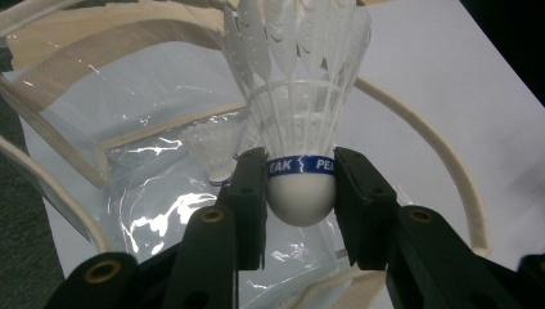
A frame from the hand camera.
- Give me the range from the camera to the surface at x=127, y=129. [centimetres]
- From where the picture was taken, the surface at x=127, y=129 is about 32.3 centimetres away.
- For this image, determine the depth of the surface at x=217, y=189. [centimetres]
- The range from the camera to the surface at x=217, y=189 is 31.4 centimetres.
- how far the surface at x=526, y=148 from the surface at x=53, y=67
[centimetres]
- The vector from the surface at x=526, y=148 to the surface at x=53, y=67 has a length of 67.7 centimetres.
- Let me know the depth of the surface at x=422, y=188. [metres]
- The surface at x=422, y=188 lies at roughly 0.405 metres from the camera.
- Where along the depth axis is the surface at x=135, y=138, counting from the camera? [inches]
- From the viewpoint of this photo, the surface at x=135, y=138 is 12.7 inches away.
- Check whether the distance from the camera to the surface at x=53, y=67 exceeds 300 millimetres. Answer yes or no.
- no
